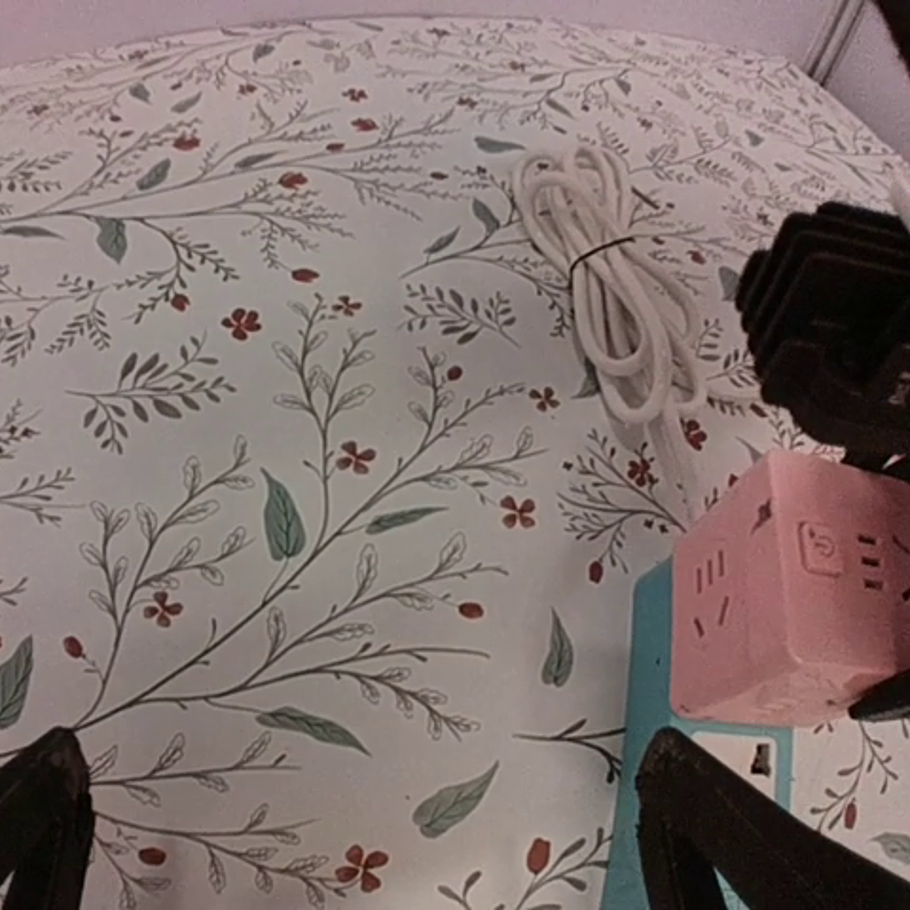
If the gripper's lateral error is its position minus the pink cube-shaped socket block near [804, 573]'s, with leftward positive in the camera view, is that error negative or positive?
positive

From the camera's view, is the claim 'the pink cube-shaped socket block near [804, 573] is not left of the blue power strip near [647, 709]' mistaken?
no

